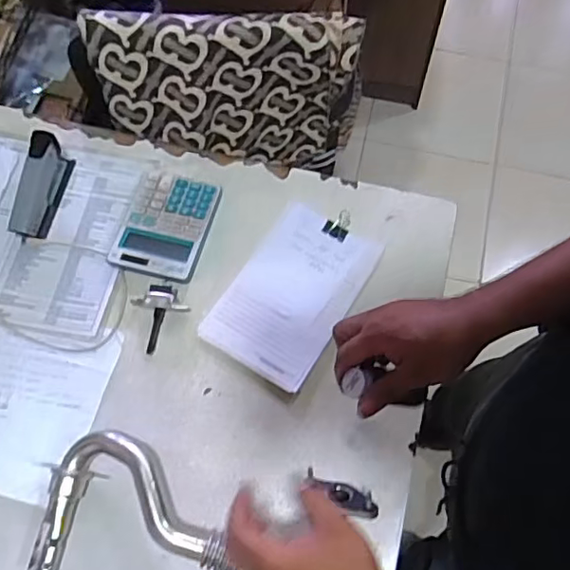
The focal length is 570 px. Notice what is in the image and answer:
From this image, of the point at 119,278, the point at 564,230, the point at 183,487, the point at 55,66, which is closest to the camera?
the point at 183,487

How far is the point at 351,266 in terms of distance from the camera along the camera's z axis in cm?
73.4

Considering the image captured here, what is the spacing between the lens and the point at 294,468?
0.641m

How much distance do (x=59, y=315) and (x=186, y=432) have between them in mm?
224

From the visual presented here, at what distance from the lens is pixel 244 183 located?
0.781 m

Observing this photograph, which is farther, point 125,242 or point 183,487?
point 125,242

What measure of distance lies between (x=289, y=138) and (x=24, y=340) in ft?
1.587

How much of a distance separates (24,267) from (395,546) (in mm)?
574

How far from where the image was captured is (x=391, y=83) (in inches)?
67.32

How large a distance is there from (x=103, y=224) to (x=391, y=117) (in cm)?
120.7

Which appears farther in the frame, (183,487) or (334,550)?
(183,487)

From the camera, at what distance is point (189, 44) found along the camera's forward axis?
29.46 inches

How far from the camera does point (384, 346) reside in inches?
19.03

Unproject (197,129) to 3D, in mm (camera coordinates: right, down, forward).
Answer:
(-121, -217, 835)

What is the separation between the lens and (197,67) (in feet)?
2.528

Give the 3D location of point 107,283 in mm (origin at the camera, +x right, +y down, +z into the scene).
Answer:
(-223, -1, 741)

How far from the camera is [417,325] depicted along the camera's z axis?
472 mm

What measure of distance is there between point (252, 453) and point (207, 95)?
47.6 centimetres

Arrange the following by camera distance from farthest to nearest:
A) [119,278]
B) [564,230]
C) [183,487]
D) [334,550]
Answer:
[564,230] > [119,278] > [183,487] > [334,550]

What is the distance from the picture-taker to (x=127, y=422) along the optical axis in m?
0.666

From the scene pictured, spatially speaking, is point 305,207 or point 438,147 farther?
point 438,147

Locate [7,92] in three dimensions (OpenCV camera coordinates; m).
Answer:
(-0.604, -0.416, 1.328)

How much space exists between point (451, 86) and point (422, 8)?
0.360 meters
